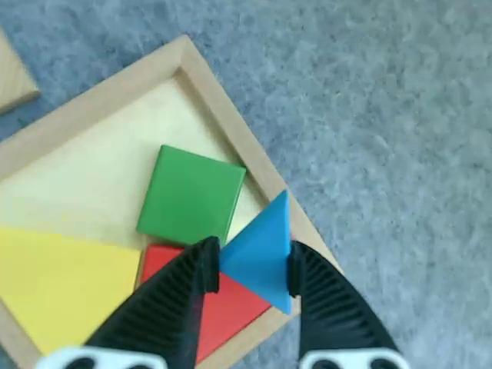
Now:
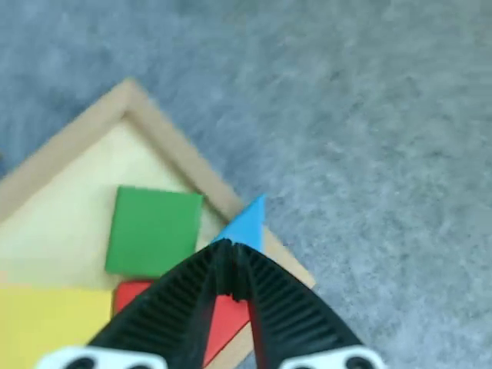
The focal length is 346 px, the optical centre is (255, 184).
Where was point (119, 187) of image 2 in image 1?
[162, 146]
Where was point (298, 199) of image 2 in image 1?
[336, 189]
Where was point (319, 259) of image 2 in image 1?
[348, 253]
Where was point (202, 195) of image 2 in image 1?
[245, 169]
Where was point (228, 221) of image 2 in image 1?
[267, 201]
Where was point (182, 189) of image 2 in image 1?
[225, 159]
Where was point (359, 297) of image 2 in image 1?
[382, 297]
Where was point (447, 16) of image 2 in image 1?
out of view
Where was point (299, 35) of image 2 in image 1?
[362, 21]
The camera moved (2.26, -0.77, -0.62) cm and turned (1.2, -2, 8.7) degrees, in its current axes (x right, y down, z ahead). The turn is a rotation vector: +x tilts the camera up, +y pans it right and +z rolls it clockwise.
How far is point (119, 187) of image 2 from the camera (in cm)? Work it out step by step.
In image 1: (162, 146)
Lens distortion: small
With the camera's turn undone = (162, 146) rotated by (-1.2, 2, -8.7) degrees = (171, 167)
Parallax in x = 171 - 119 = 52 px
Pixels from centre = 171 - 255 = -84 px
Depth = (focal length * move right - pixels from centre * move ahead) / parallax = (346 * 2.26 - (-84) * (-0.62)) / 52 = (781.96 - 52.08) / 52 = 729.88 / 52 = 14.0 cm
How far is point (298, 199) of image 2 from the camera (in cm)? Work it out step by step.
In image 1: (336, 189)
Lens distortion: small
With the camera's turn undone = (336, 189) rotated by (-1.2, 2, -8.7) degrees = (349, 183)
Parallax in x = 349 - 298 = 51 px
Pixels from centre = 349 - 255 = 94 px
Depth = (focal length * move right - pixels from centre * move ahead) / parallax = (346 * 2.26 - 94 * (-0.62)) / 51 = (781.96 - (-58.28)) / 51 = 840.24 / 51 = 16.5 cm
